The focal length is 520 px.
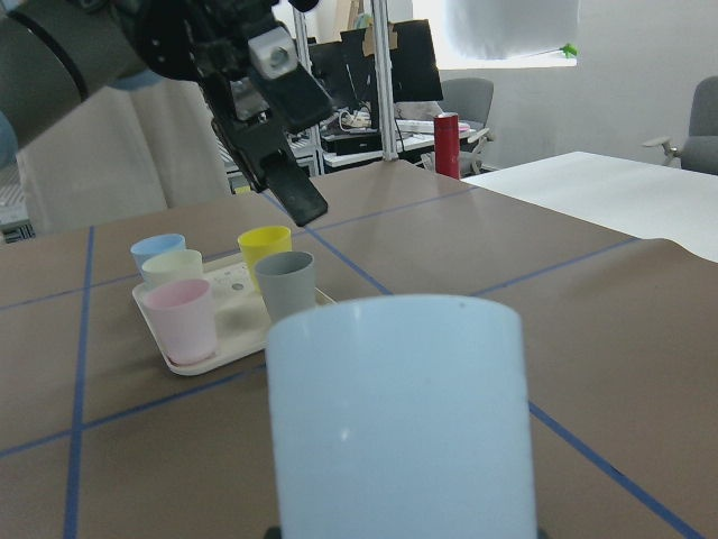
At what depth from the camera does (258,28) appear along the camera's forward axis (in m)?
0.30

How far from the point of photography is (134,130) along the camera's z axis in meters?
1.65

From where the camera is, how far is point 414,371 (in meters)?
0.12

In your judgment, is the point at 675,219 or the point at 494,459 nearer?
the point at 494,459

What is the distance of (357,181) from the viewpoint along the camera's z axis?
1304 millimetres

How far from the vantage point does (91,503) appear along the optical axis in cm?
43.6

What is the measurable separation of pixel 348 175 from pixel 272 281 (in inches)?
31.04

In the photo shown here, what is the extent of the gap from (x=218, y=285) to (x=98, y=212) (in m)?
1.10

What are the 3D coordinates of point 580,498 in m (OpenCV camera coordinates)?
(0.165, 0.173, 0.388)

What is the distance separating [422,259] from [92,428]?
0.50 meters

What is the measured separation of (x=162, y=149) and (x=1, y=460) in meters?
1.39

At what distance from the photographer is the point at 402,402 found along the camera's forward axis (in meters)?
0.12

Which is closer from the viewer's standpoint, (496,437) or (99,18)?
(496,437)

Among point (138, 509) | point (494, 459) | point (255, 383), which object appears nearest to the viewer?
point (494, 459)

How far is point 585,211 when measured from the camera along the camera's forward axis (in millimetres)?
1221

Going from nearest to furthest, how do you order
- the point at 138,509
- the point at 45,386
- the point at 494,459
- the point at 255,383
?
the point at 494,459
the point at 138,509
the point at 255,383
the point at 45,386

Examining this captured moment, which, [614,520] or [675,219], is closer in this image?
[614,520]

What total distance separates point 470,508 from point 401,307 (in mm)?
48

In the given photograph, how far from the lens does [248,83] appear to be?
0.33 meters

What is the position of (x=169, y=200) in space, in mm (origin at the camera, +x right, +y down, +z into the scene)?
(-657, -232, 1791)

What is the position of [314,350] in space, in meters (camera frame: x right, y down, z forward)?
(-0.011, 0.020, 0.125)

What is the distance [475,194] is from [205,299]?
2.214 ft

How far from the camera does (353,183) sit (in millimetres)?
1286
